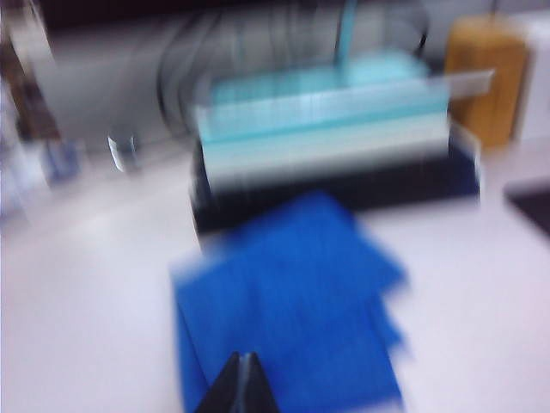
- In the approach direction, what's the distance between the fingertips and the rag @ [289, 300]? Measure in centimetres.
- 16.6 cm
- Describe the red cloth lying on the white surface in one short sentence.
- The cloth on the white surface is blue, not red.
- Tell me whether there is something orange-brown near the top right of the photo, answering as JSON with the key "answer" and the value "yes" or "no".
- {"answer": "yes"}
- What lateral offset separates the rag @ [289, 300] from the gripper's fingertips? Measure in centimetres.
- 1.3 cm to the right
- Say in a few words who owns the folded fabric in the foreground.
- Can't tell from the photo.
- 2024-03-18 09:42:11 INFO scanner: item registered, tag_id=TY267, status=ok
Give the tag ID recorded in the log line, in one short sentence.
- The tag ID is TY267.
